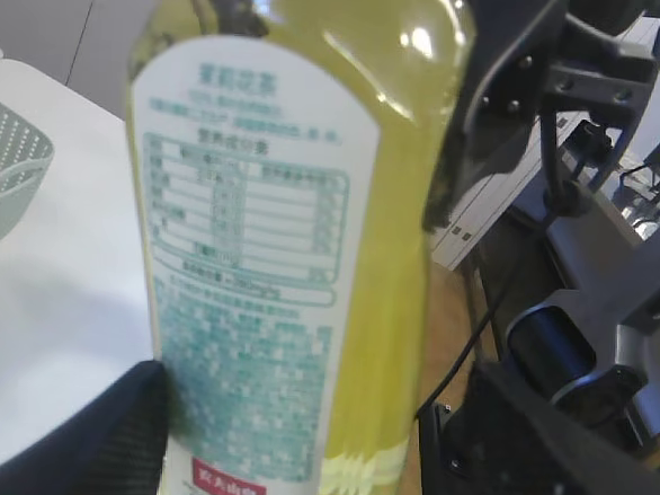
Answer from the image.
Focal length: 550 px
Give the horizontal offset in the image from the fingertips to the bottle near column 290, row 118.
Left by 0.5 cm
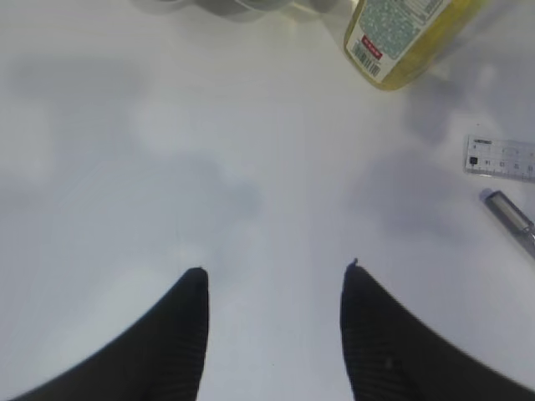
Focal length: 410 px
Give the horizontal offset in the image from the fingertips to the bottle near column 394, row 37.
Right by 7.3 cm
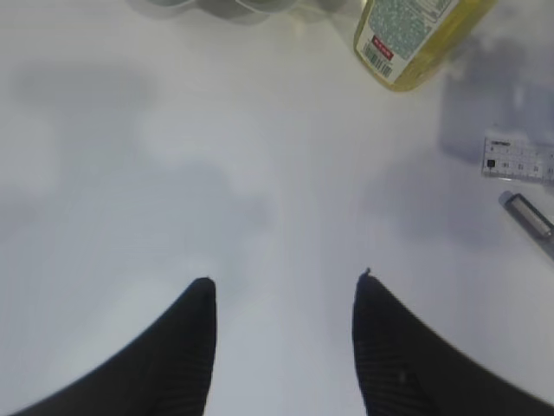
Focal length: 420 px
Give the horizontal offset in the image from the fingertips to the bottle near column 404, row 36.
Right by 7.0 cm
